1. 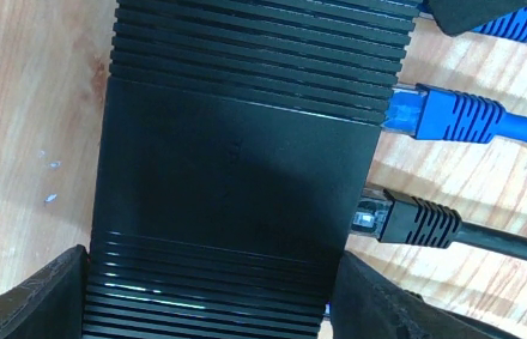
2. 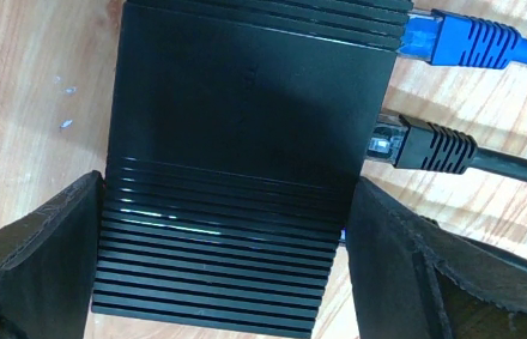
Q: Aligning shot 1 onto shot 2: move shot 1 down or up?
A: up
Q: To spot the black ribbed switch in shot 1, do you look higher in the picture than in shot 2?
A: no
